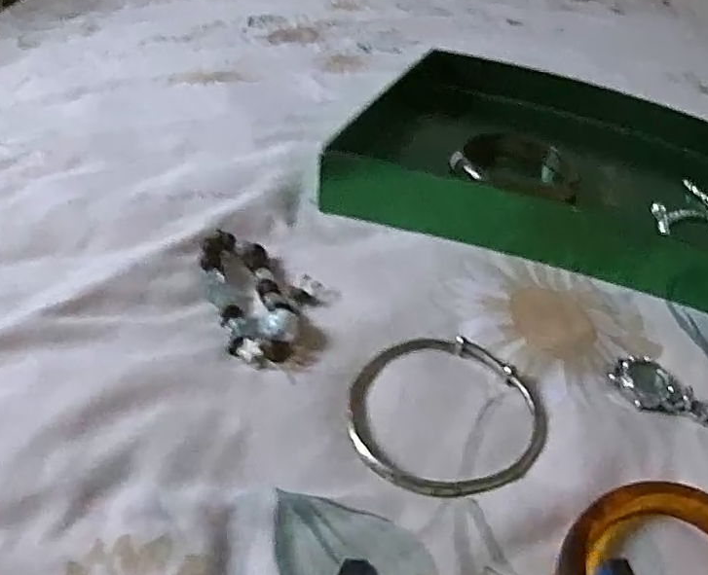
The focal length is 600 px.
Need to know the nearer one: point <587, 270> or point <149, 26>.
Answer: Point <587, 270>
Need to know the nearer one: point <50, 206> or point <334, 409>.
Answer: Point <334, 409>
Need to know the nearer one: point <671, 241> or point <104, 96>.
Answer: Point <671, 241>
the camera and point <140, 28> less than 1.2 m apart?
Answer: Yep
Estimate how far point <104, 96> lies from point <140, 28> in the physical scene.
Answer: 0.275 m
